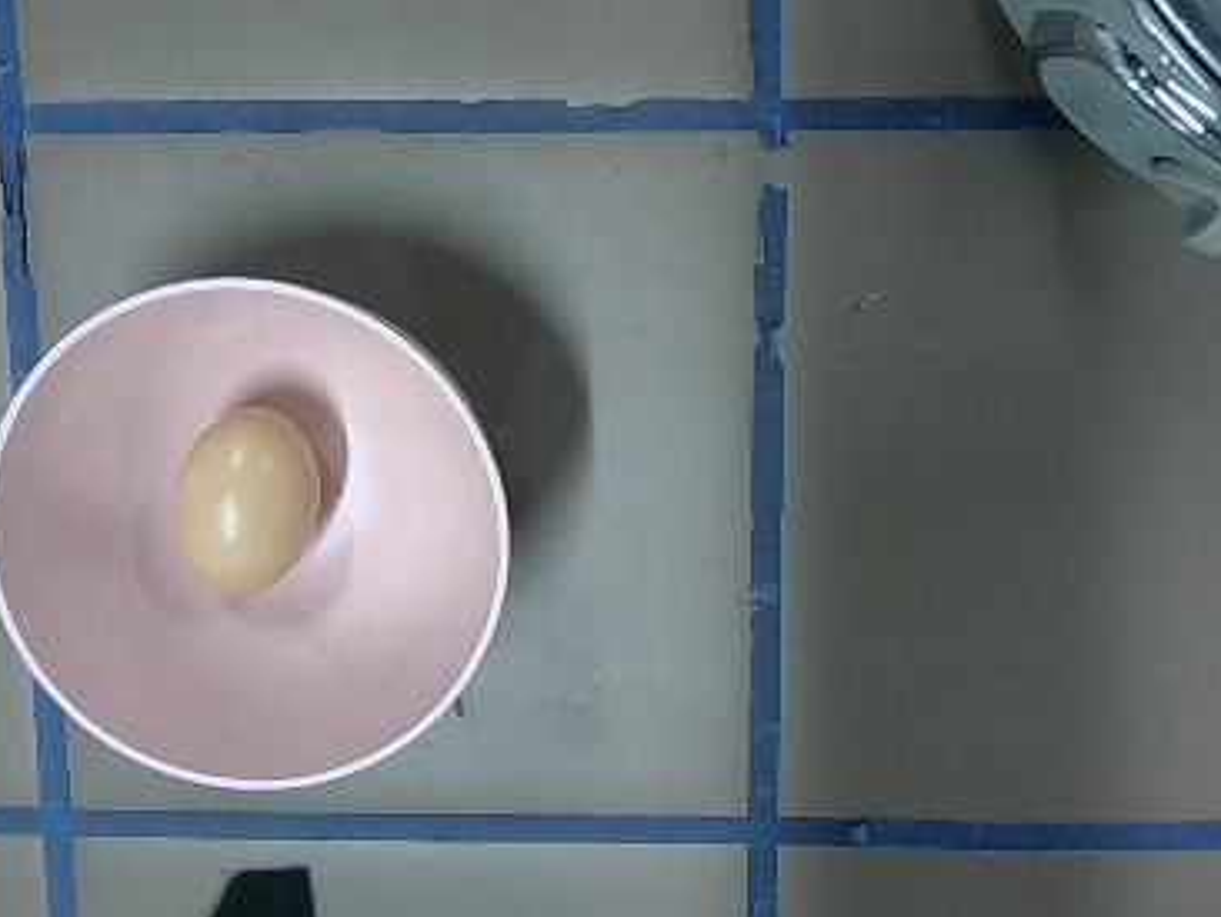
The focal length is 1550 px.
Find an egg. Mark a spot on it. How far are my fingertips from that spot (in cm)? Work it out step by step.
Where the fingertips would meet: at (776, 903), depth ≈ 16.0 cm
Egg: at (251, 478), depth ≈ 46.3 cm
Forward = object depth − fingertip depth = 46.3 − 16.0 = 30.3 cm
Right of the fingertips ≈ -13.3 cm
Down from the fingertips ≈ -1.9 cm
Total distance = √(forward² + right² + down²) = √(30.3² + (-13.3)² + (-1.9)²) = 33.1 cm
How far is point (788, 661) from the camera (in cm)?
51.0
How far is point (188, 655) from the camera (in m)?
0.482
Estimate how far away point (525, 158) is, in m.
0.484
